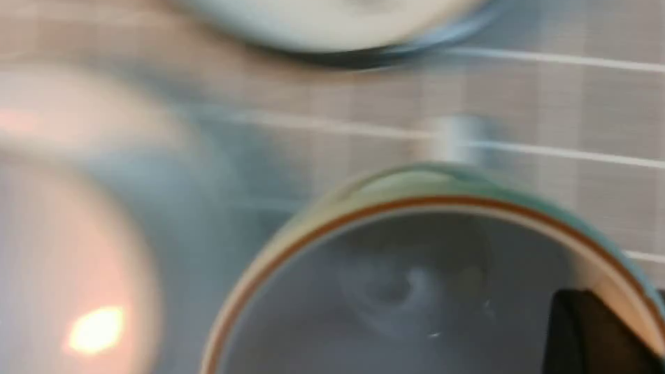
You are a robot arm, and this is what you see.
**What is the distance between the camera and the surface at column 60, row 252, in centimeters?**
27.0 cm.

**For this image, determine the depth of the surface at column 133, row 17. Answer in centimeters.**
28.6 cm.

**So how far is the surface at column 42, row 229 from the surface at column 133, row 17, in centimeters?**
9.8 cm.

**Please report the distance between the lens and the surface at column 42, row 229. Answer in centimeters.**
26.9 cm.

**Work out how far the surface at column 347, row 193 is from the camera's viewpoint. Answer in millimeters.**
278 mm.

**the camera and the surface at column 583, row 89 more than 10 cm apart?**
Yep.

